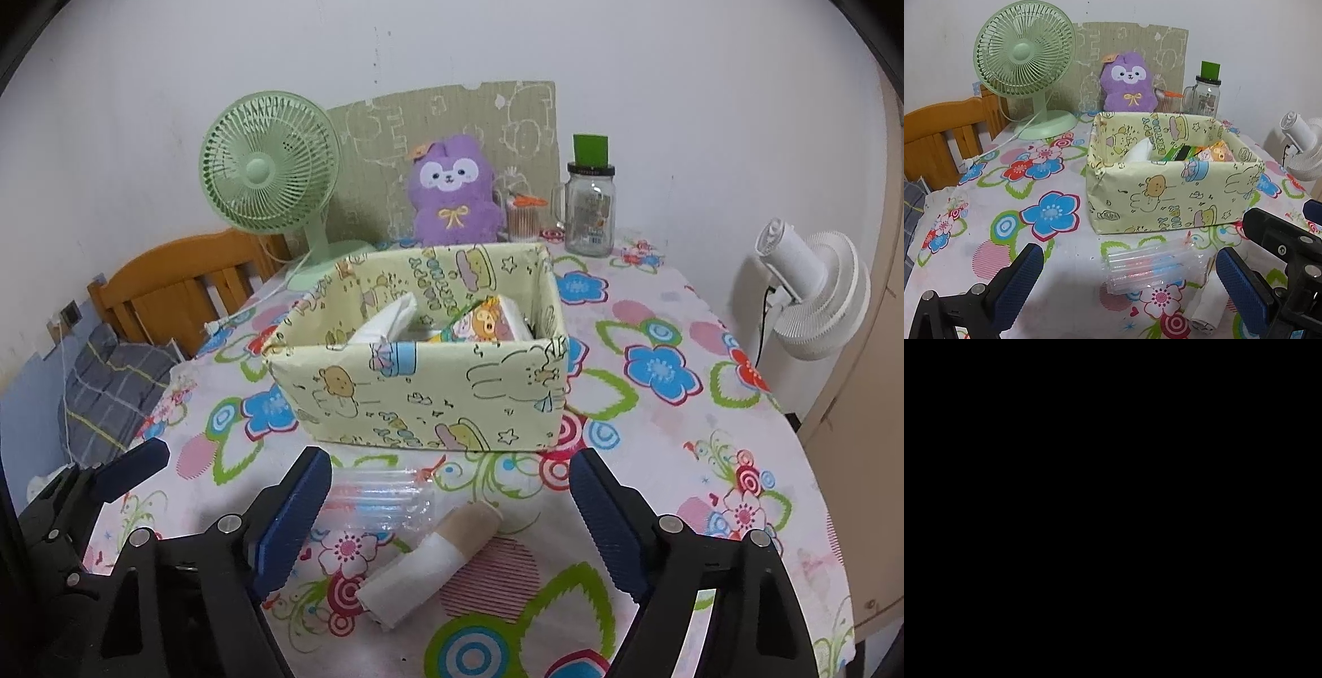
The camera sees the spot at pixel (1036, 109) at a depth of forty-nine centimetres.
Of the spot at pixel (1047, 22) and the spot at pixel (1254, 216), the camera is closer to the spot at pixel (1254, 216).
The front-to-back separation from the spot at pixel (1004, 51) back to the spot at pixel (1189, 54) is twenty-three centimetres.
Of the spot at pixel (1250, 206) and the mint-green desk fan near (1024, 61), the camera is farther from the mint-green desk fan near (1024, 61).
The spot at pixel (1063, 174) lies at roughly thirty-four centimetres from the camera.
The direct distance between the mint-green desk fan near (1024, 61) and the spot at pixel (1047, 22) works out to nine centimetres.
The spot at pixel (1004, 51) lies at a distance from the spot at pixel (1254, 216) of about forty-four centimetres.
